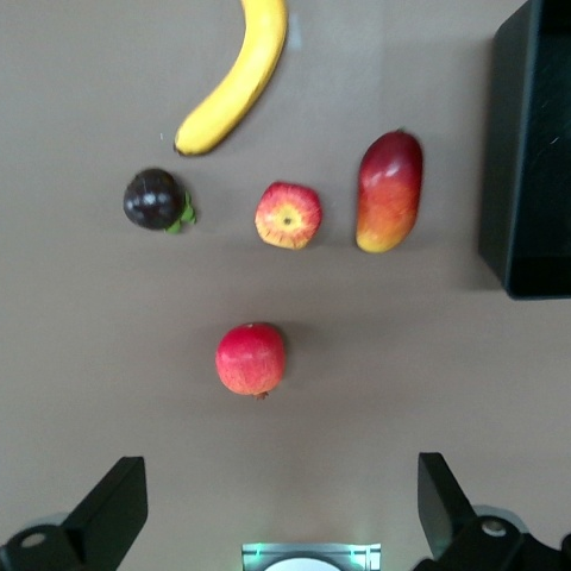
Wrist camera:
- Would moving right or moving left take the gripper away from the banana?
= right
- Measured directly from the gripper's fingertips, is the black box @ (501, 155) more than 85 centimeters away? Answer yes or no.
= no
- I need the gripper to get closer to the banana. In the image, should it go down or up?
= up
